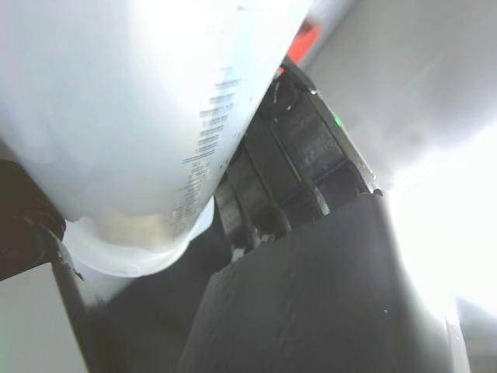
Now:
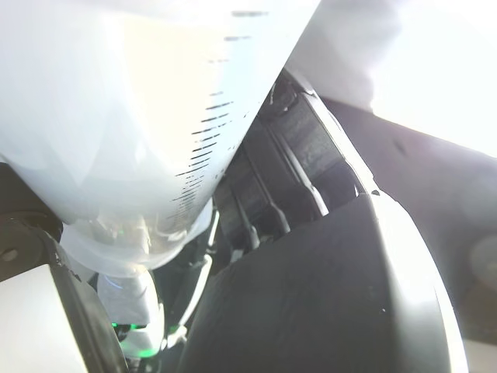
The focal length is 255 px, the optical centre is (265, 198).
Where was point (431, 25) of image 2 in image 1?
[418, 187]
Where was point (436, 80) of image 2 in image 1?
[415, 222]
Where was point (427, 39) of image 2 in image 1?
[414, 195]
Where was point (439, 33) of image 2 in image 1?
[423, 193]
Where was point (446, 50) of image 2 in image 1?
[425, 205]
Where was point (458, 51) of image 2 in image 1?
[433, 208]
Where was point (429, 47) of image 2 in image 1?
[414, 200]
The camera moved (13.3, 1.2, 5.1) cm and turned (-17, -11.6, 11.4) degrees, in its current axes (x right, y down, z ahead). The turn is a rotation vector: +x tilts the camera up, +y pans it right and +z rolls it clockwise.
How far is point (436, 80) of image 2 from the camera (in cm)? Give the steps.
Same point in image 1: (415, 222)
Lens distortion: small
Without the rotation = (415, 222) rotated by (17, 11.6, -11.4) degrees = (497, 101)
Parallax in x = 497 - 436 = 61 px
Pixels from centre = 497 - 265 = 232 px
Depth = (focal length * move right - pixels from centre * move ahead) / parallax = (255 * 13.3 - 232 * 5.1) / 61 = (3391.5 - 1183.2) / 61 = 2208.3 / 61 = 36.2 cm
